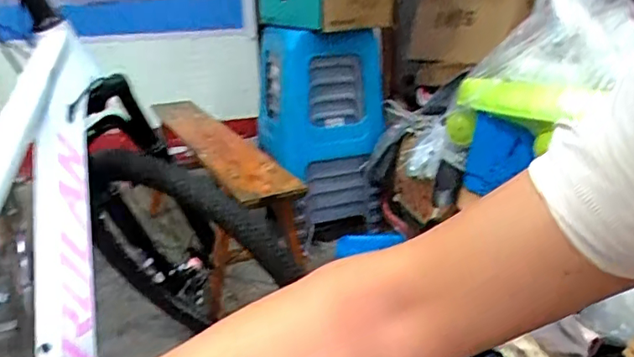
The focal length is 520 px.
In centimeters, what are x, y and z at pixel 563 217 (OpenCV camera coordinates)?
(13.1, 2.1, 28.0)

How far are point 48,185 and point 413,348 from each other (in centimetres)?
50.7

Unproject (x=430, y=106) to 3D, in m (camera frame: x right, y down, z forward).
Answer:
(0.340, -0.215, 1.570)

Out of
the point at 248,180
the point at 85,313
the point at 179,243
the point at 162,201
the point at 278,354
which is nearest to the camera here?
the point at 278,354

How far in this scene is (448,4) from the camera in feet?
5.93

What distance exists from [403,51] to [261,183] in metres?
1.31

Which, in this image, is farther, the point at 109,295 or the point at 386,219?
the point at 386,219

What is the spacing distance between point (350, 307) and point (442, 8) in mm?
1685

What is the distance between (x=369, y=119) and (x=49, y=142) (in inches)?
46.57

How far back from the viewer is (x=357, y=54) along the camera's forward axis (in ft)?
5.60

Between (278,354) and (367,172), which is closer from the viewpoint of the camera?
(278,354)

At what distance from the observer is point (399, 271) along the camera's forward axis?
34.0cm

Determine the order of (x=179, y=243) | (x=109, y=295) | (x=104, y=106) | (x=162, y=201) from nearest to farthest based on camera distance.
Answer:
(x=104, y=106) → (x=162, y=201) → (x=179, y=243) → (x=109, y=295)

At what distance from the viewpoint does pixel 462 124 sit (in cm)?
107.9

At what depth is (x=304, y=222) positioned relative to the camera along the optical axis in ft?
5.87

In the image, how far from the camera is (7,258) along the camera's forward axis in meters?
1.53

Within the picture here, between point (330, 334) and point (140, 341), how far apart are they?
1.13 metres

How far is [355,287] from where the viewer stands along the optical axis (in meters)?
0.34

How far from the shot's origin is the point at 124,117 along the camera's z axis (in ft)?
3.06

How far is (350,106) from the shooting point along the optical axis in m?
1.78

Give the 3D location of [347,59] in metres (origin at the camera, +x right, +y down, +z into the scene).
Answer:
(0.100, -0.389, 1.709)

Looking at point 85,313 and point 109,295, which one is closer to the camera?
point 85,313

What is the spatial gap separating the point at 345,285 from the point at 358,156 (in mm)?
1432
